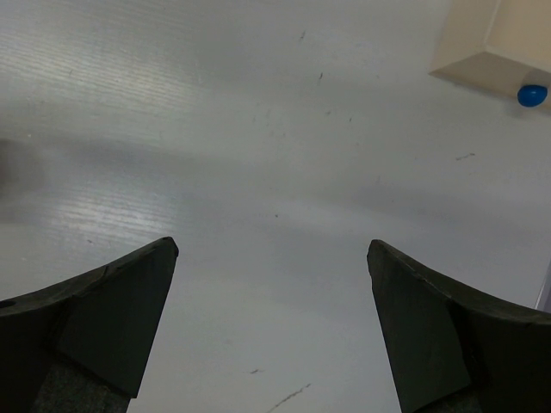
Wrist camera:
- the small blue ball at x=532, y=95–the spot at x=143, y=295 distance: 31 centimetres
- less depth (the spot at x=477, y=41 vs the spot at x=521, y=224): the spot at x=477, y=41
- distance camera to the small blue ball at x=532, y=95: 26 centimetres
